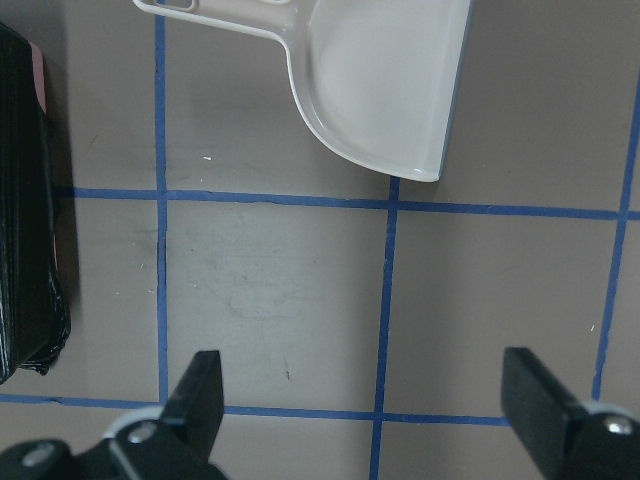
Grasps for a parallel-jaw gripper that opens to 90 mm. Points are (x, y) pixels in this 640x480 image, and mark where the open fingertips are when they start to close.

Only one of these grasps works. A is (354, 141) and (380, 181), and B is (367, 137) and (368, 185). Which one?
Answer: B

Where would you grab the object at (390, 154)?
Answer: [[361, 188], [372, 133]]

